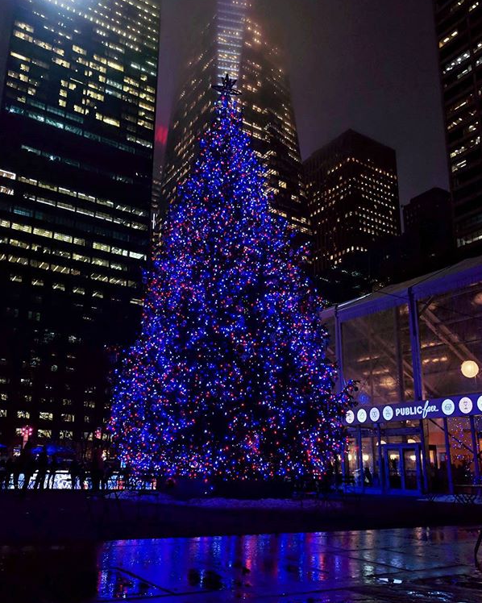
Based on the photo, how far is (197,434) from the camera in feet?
55.5

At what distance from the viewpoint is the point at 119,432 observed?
64.6 feet

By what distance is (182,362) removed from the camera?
17511 millimetres

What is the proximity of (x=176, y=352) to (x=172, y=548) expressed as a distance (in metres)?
9.75

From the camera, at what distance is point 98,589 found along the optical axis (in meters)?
5.65

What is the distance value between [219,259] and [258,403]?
4.92 metres

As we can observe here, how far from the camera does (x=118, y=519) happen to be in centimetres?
1224

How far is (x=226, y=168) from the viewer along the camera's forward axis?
19.9 metres

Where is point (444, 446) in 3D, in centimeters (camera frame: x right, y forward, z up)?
(979, 2666, -696)

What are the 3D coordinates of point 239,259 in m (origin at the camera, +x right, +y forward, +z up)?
(-0.04, 18.44, 1.41)

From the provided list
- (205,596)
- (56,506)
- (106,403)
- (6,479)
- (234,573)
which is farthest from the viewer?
(106,403)

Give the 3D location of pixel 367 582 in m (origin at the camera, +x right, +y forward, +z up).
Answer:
(1.45, 6.33, -3.21)

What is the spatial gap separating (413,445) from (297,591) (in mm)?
21850

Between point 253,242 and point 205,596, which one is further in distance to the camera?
point 253,242

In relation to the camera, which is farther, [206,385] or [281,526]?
[206,385]

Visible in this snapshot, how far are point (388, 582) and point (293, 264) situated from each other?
1415cm

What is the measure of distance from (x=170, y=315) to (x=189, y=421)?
3.68m

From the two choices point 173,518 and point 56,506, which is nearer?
point 173,518

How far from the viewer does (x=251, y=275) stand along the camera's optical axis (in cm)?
1813

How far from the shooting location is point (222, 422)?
1691 cm

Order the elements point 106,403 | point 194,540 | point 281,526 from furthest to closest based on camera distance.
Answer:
point 106,403 > point 281,526 > point 194,540

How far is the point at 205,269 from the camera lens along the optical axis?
18.4 m

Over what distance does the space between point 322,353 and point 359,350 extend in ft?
41.8
